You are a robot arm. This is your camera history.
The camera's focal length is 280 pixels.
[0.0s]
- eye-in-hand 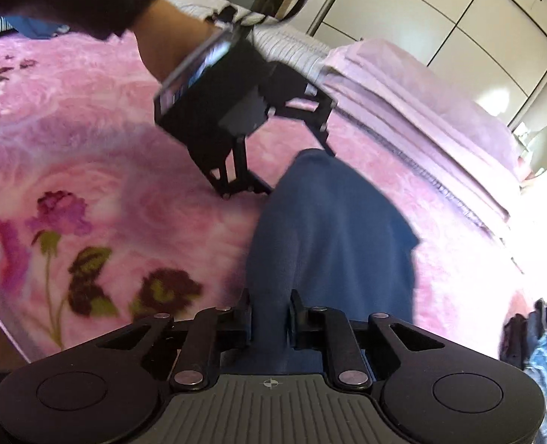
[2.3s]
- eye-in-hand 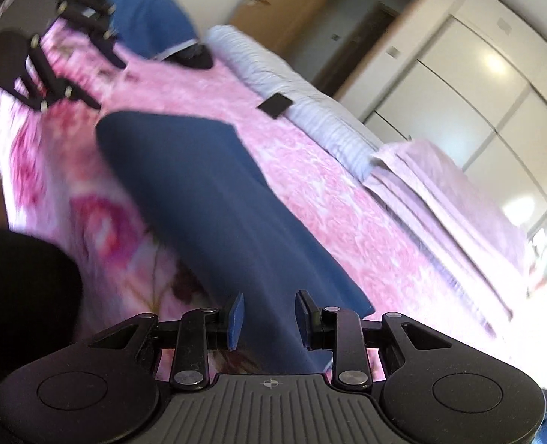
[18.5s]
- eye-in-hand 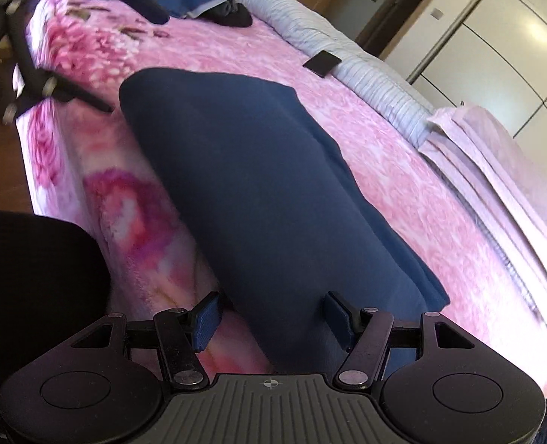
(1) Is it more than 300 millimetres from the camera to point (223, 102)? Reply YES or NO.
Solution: NO
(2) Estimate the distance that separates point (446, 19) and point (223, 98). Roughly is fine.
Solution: 2260 millimetres
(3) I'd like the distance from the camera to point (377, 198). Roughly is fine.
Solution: 373 millimetres
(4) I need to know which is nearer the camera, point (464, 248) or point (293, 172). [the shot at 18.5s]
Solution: point (293, 172)
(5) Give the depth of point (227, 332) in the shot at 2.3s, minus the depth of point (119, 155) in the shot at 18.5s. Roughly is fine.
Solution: -101 millimetres
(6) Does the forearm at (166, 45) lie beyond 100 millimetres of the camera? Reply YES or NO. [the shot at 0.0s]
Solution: YES
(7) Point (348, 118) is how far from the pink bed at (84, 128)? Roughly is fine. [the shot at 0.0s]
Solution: 670 millimetres
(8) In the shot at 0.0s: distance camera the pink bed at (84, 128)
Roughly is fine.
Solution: 249 millimetres
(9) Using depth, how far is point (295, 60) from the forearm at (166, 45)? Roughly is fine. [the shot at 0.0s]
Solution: 659 millimetres
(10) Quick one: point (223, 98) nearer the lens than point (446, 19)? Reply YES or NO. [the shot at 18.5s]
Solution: YES
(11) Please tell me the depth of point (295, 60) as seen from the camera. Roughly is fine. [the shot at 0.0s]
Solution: 725 millimetres
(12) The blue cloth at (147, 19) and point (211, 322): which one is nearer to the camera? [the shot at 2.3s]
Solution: point (211, 322)
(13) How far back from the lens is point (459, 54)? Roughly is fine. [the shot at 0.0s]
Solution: 1386 millimetres
